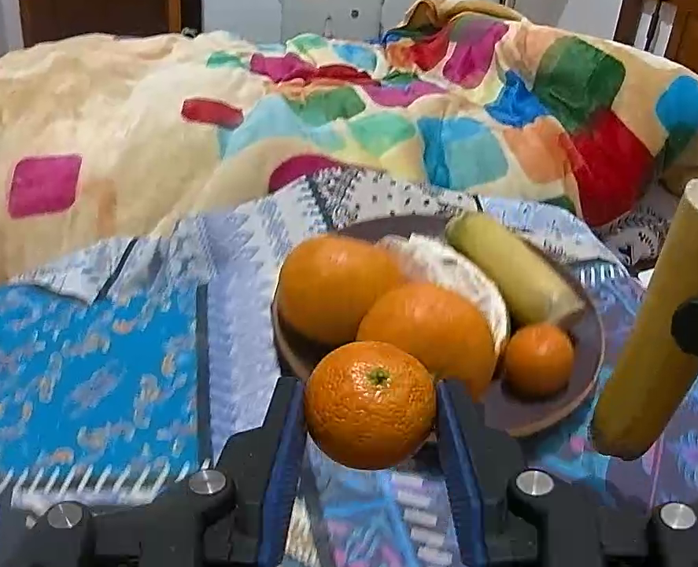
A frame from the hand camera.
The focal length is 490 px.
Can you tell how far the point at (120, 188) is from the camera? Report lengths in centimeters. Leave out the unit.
46.7
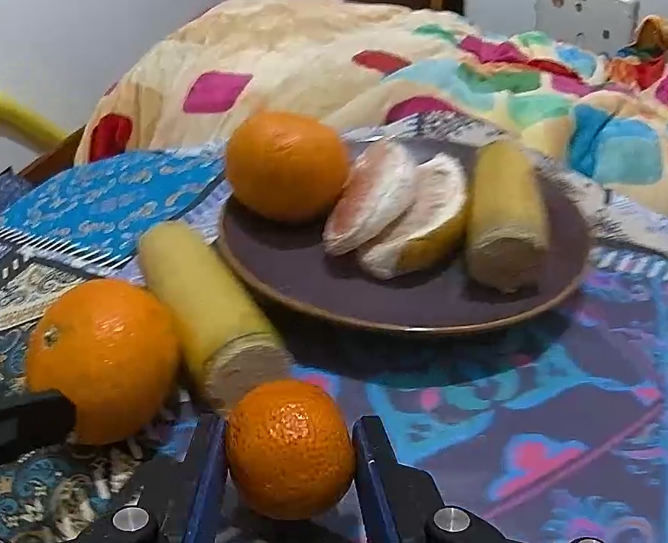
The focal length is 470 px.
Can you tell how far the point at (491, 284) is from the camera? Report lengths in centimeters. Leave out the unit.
20.2
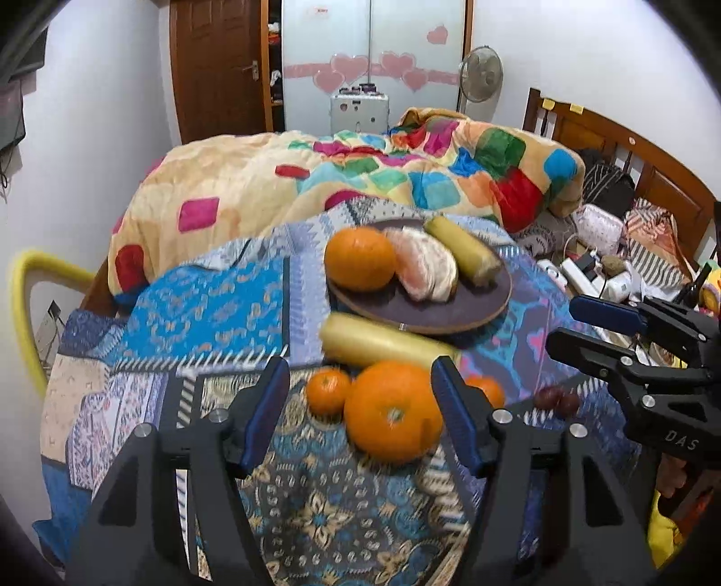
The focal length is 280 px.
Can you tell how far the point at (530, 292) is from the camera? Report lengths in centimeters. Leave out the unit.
27.8
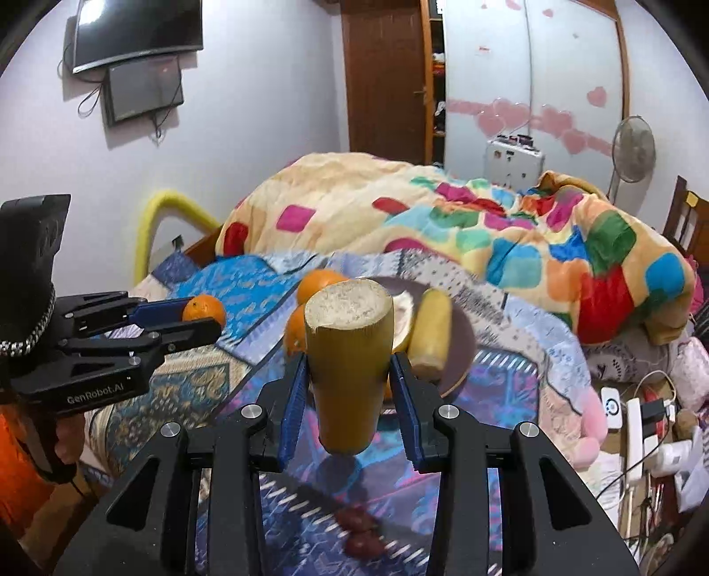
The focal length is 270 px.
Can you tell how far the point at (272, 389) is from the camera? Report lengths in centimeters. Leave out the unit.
9.1
